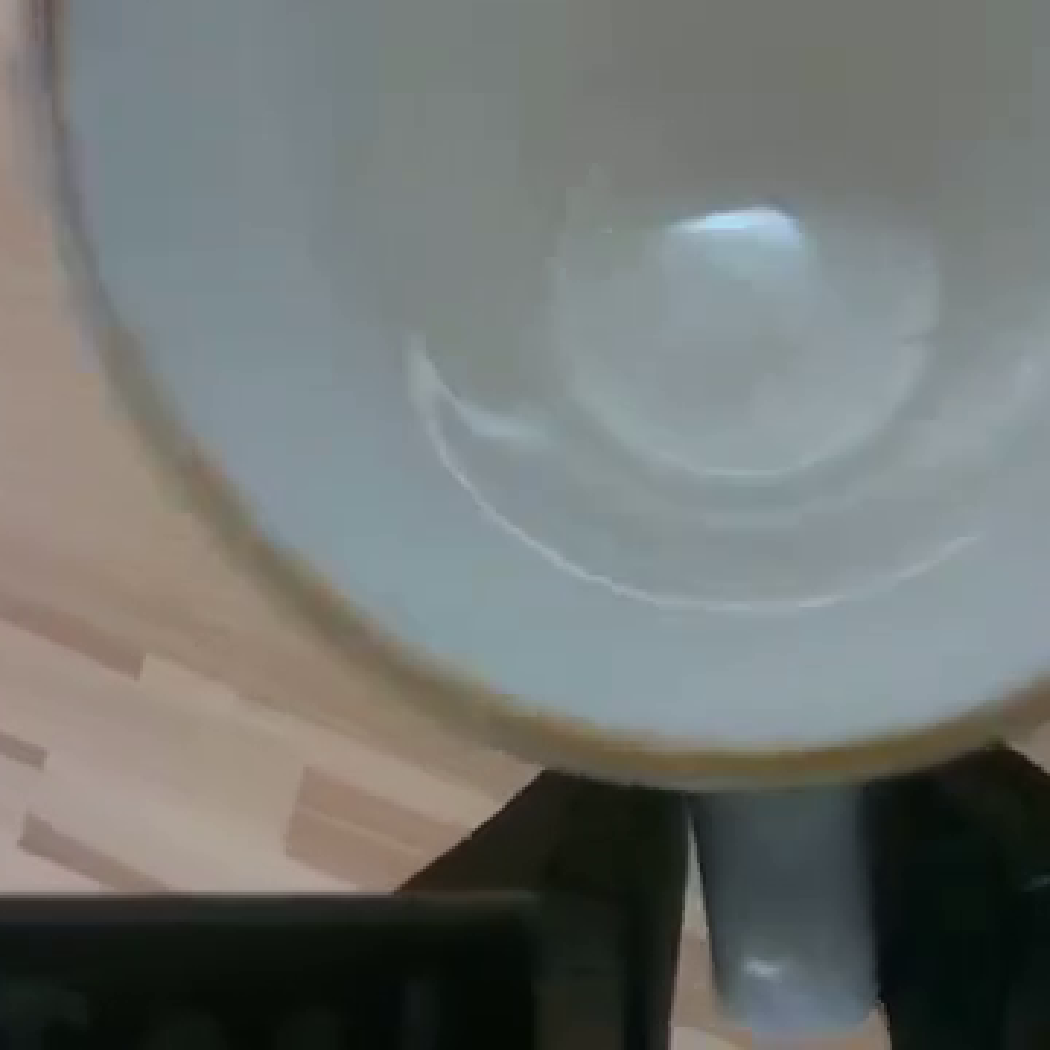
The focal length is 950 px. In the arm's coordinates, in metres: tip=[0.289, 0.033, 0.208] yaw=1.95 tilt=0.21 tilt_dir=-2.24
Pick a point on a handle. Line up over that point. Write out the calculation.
Handle: at (791, 952)
Going straight down, the gripper lands at: (762, 471)
Offset right in the picture ≈ 0.004 m
Offset up in the picture ≈ -0.011 m
Picture right, in the arm's axes = (cos(yaw), sin(yaw)) = (cos(1.95), sin(1.95)) = (-0.370, 0.929)
Picture up, in the arm's axes = (-sin(yaw), cos(yaw)) = (-0.929, -0.370)
Move = offset right · picture right + offset up · picture up = 0.004 · (-0.370, 0.929) + (-0.011) · (-0.929, -0.370) = (0.009, 0.008) m
Target = tip + move = (0.289, 0.033) + (0.009, 0.008) = (0.298, 0.041) m
Distance to move = √(0.009² + 0.008²) = 0.012 m
Already lined up (within 0.02 m)? 0.012 < 0.02, so yes
